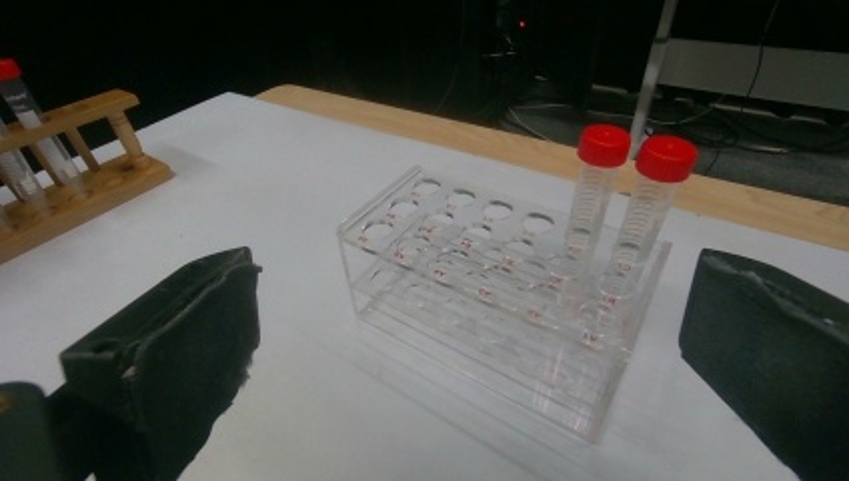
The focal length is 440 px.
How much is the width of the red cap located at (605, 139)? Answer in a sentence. The physical width of the red cap located at (605, 139) comes out to 2.0 cm.
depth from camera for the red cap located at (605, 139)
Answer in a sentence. The red cap located at (605, 139) lies at roughly 18.4 cm from the camera.
